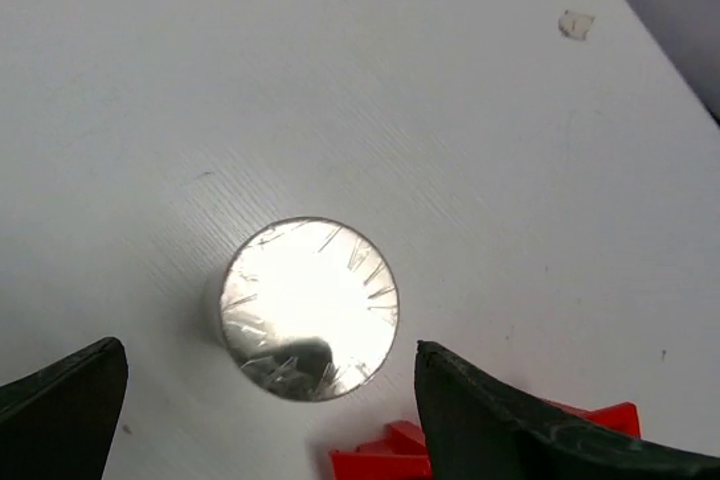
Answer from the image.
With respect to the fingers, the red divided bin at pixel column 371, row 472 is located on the right.
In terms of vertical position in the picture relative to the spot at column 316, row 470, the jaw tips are further up.
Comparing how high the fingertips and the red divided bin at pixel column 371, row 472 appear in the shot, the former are higher.
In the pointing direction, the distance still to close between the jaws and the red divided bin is 3.0 cm.
